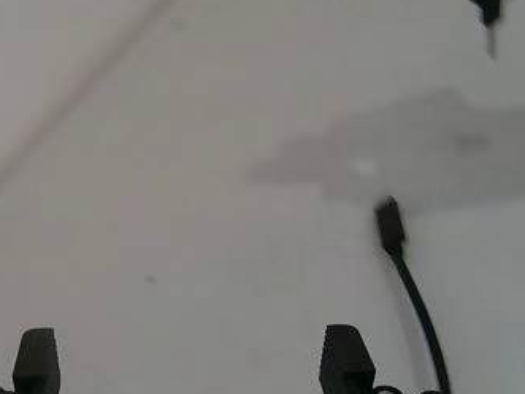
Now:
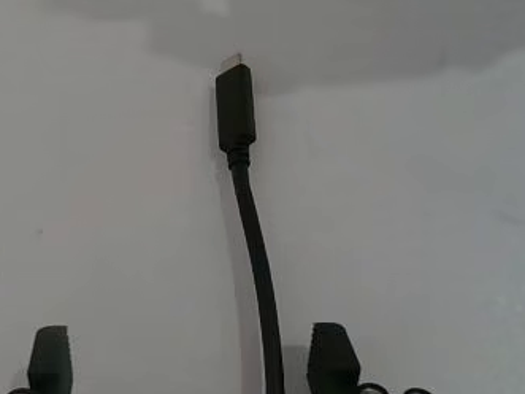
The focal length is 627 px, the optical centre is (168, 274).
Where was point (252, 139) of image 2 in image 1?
[403, 238]
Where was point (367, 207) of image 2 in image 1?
[493, 275]
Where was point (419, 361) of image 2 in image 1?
out of view
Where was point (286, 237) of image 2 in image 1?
[438, 295]
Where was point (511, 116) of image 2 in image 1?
out of view
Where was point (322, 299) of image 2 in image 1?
[469, 329]
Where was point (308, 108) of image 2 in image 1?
[443, 221]
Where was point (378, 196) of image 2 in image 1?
[500, 268]
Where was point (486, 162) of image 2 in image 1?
out of view
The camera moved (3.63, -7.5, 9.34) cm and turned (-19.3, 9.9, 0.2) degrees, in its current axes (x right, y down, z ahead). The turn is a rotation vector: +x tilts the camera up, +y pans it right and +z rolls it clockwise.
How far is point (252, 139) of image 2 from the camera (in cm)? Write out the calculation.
Match in image 1: (403, 238)
Lens distortion: small
Without the rotation = (403, 238) rotated by (19.3, -9.9, -0.2) degrees = (298, 20)
Shift in y = 20 − 139 = -119 px
Pixels from centre = 20 − 274 = -254 px
Depth = (focal length × move down − pixels from centre × move ahead) ÷ shift = (627 × (-7.5) − (-254) × 9.34) ÷ (-119) = (-4702.5 − (-2372.36)) ÷ (-119) = -2330.14 ÷ (-119) = 19.6 cm
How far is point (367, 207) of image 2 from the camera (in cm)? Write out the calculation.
Match in image 1: (493, 275)
Lens distortion: small
Without the rotation = (493, 275) rotated by (19.3, -9.9, -0.2) degrees = (378, 62)
Shift in y = 62 − 207 = -145 px
Pixels from centre = 62 − 274 = -212 px
Depth = (focal length × move down − pixels from centre × move ahead) ÷ shift = (627 × (-7.5) − (-212) × 9.34) ÷ (-145) = (-4702.5 − (-1980.08)) ÷ (-145) = -2722.42 ÷ (-145) = 18.8 cm
